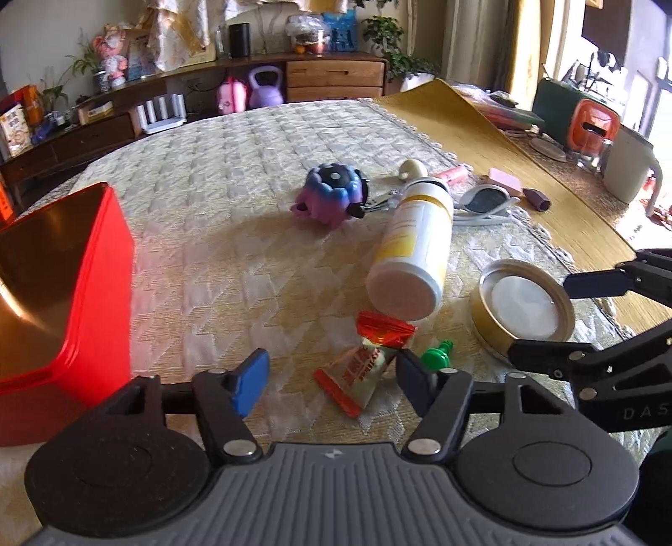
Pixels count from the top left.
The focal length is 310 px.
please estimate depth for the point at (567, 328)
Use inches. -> 6 inches
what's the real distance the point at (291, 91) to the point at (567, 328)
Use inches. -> 62 inches
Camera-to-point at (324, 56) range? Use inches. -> 51 inches
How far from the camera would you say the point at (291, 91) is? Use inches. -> 53 inches
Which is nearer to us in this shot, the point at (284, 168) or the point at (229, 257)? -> the point at (229, 257)
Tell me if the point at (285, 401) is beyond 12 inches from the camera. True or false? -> false
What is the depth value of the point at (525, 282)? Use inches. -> 7 inches
